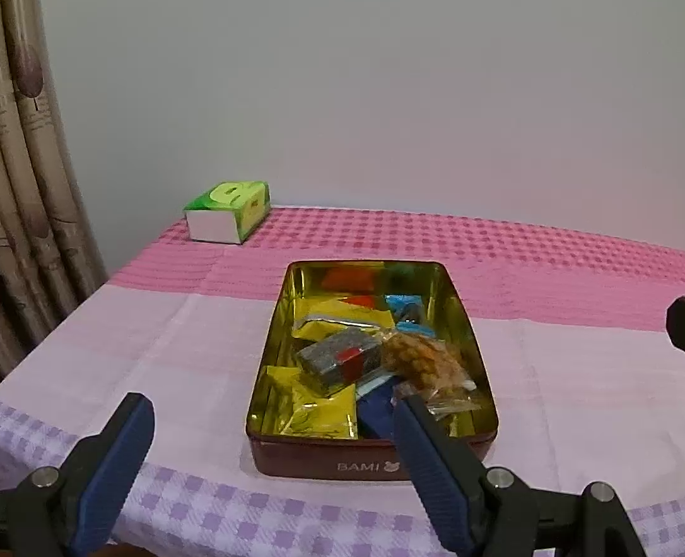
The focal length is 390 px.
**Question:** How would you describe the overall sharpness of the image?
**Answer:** Slightly soft and grainy

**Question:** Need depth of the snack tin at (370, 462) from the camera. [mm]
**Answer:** 244mm

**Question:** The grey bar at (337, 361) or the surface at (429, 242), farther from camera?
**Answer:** the surface at (429, 242)

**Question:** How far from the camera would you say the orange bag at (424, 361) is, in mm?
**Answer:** 299mm

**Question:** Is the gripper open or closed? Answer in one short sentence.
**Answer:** The gripper is open.

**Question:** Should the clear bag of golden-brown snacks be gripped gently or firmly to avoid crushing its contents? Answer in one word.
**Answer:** Gently

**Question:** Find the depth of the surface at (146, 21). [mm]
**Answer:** 559mm

